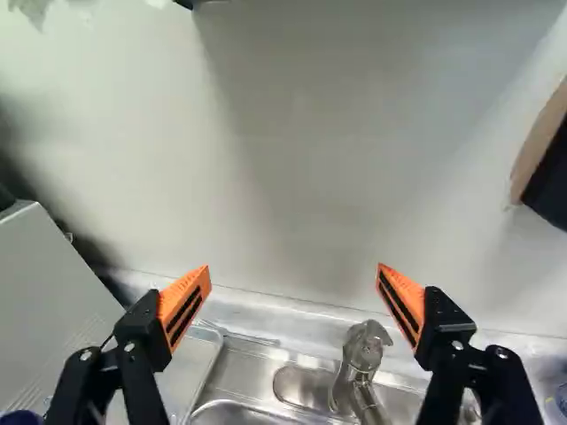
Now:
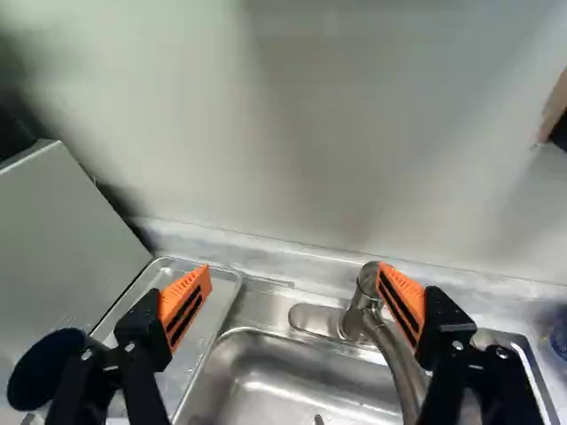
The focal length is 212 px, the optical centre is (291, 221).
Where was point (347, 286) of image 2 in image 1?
[336, 345]
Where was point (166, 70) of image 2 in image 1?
[147, 138]
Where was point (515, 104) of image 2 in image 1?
[480, 170]
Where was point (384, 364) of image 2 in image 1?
out of view
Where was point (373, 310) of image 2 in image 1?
[363, 383]
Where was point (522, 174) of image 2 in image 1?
[498, 233]
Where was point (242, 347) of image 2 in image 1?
[220, 422]
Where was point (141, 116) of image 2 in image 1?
[123, 177]
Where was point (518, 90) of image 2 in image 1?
[481, 158]
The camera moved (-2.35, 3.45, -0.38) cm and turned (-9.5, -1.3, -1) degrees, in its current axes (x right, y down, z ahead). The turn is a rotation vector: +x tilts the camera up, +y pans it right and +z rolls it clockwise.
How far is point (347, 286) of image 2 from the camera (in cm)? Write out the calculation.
In image 1: (336, 345)
Lens distortion: small
With the camera's turn undone = (336, 345) rotated by (9.5, 1.3, 1) degrees = (336, 303)
Shift in y = 303 - 286 = 17 px
Pixels from centre = 303 - 221 = 82 px
Depth = (focal length * move down - pixels from centre * move ahead) / shift = (212 * 3.45 - 82 * (-0.38)) / 17 = (731.4 - (-31.16)) / 17 = 762.56 / 17 = 44.9 cm
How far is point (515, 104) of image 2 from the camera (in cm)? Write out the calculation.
In image 1: (480, 170)
Lens distortion: too large to triangulate
Estimated depth ≈ 20.9 cm
